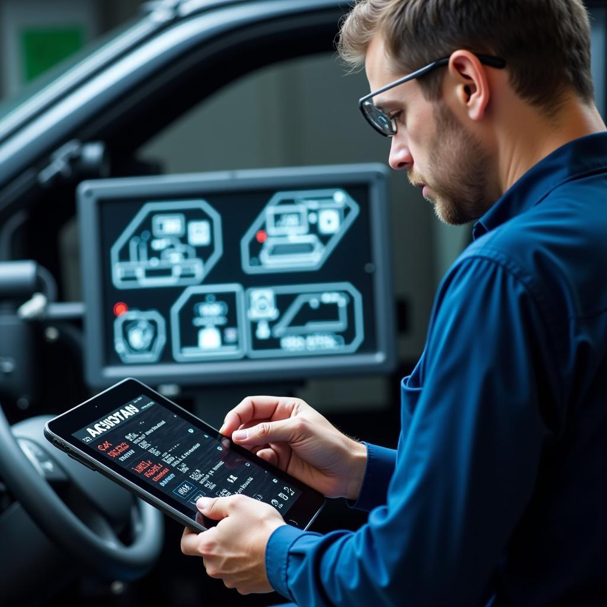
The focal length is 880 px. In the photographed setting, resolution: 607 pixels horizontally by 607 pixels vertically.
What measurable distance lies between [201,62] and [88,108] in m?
0.26

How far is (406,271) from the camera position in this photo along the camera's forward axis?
3.95 meters

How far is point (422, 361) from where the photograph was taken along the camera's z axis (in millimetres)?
827

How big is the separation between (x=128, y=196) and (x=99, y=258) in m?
0.14

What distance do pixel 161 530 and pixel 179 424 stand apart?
366mm

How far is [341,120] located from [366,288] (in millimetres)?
2166

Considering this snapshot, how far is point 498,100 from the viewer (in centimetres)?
82

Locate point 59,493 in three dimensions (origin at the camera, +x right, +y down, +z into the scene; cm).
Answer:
(-36, 28, 129)

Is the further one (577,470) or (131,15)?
(131,15)

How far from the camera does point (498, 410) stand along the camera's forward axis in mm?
694

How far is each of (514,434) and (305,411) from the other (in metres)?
0.42

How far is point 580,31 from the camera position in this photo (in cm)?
86

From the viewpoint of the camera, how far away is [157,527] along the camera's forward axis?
1.33 m

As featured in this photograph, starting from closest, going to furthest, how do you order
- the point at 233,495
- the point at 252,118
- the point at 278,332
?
1. the point at 233,495
2. the point at 278,332
3. the point at 252,118

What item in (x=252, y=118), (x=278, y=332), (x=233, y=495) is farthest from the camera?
(x=252, y=118)

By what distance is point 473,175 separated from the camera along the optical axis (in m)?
0.85

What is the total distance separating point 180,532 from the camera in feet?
7.13

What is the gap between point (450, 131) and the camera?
0.84 metres

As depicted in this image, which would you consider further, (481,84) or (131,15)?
(131,15)

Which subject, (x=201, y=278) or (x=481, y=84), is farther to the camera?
(x=201, y=278)

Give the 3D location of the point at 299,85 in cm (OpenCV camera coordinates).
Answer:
(-2, -96, 385)

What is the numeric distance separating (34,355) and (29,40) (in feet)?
10.1

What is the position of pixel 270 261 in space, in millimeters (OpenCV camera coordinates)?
(-69, -87, 1822)
